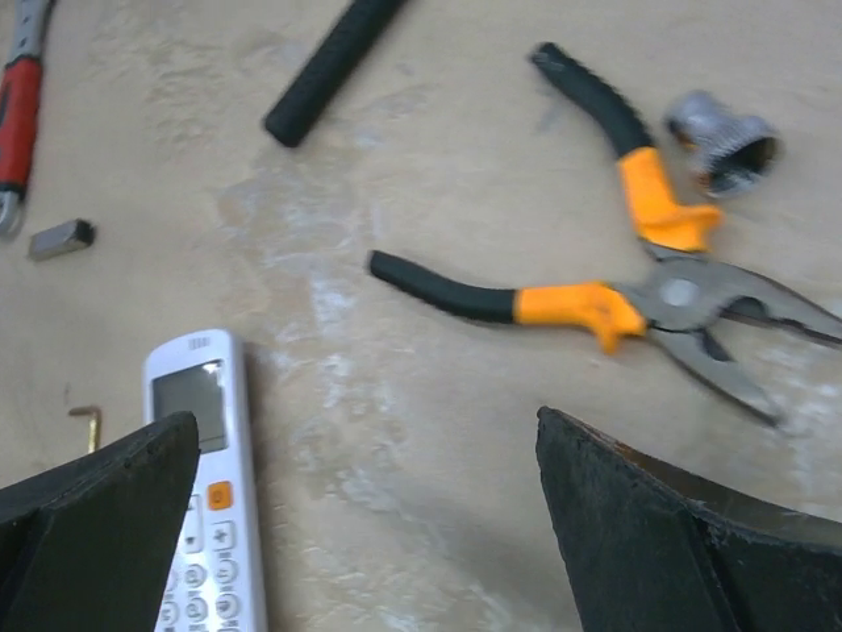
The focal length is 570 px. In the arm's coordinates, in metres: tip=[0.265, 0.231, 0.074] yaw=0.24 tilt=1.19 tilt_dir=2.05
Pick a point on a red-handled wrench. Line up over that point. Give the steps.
Red-handled wrench: at (11, 144)
Spot straight below the gripper: (451, 444)
Offset right in the image ≈ -0.287 m
Offset up in the image ≈ 0.206 m
Image right, in the arm's axes = (cos(yaw), sin(yaw)) = (cos(0.24), sin(0.24)) = (0.971, 0.238)
Image up, in the arm's axes = (-sin(yaw), cos(yaw)) = (-0.238, 0.971)
Move = offset right * image right + offset up * image up = -0.287 * (0.971, 0.238) + 0.206 * (-0.238, 0.971) = (-0.328, 0.132) m
Goal = tip + move = (0.265, 0.231) + (-0.328, 0.132) = (-0.063, 0.363) m
Distance to move = sqrt((-0.328)^2 + 0.132^2) = 0.354 m
Lined up before the move (within 0.02 m)? 0.354 >= 0.02, so no
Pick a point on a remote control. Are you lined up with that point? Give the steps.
Remote control: at (212, 602)
Spot straight below the gripper: (451, 444)
Offset right in the image ≈ -0.086 m
Offset up in the image ≈ -0.053 m
Image right, in the arm's axes = (cos(yaw), sin(yaw)) = (cos(0.24), sin(0.24)) = (0.971, 0.238)
Image up, in the arm's axes = (-sin(yaw), cos(yaw)) = (-0.238, 0.971)
Move = offset right * image right + offset up * image up = -0.086 * (0.971, 0.238) + (-0.053) * (-0.238, 0.971) = (-0.071, -0.072) m
Goal = tip + move = (0.265, 0.231) + (-0.071, -0.072) = (0.194, 0.159) m
Distance to move = sqrt((-0.071)^2 + (-0.072)^2) = 0.101 m
Lined up (within 0.02 m)? 0.101 >= 0.02, so no
